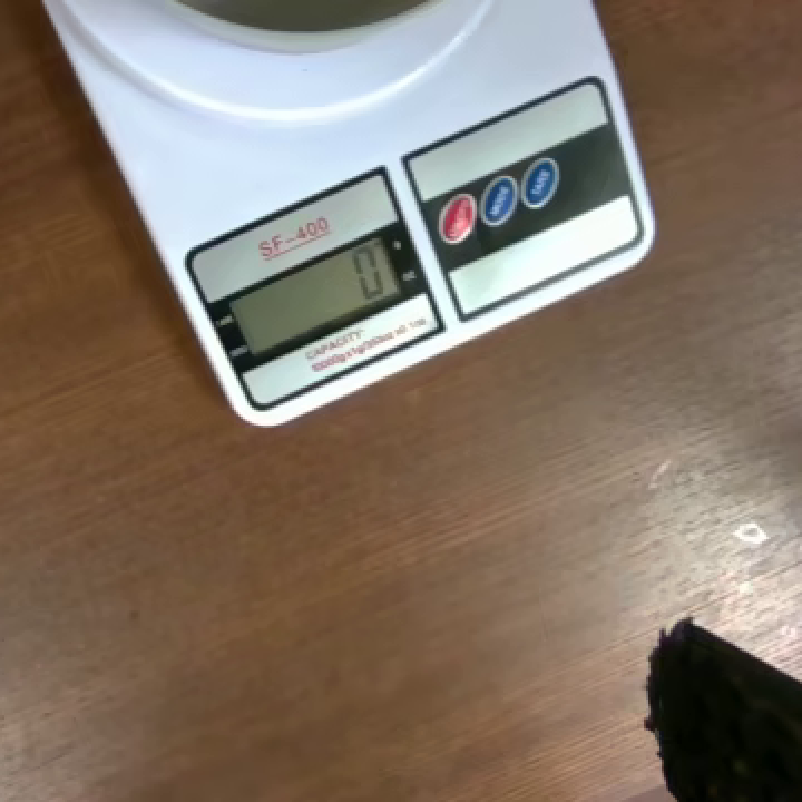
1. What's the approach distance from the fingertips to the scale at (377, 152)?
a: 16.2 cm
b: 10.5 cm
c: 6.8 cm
a: 16.2 cm
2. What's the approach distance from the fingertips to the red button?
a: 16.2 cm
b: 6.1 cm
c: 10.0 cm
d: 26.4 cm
a: 16.2 cm
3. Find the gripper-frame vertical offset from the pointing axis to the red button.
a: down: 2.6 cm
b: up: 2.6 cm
b: up: 2.6 cm
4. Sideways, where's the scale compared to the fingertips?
Right: 1.6 cm.
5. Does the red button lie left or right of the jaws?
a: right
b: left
a: right
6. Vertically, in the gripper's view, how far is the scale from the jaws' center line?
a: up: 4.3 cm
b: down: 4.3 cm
a: up: 4.3 cm
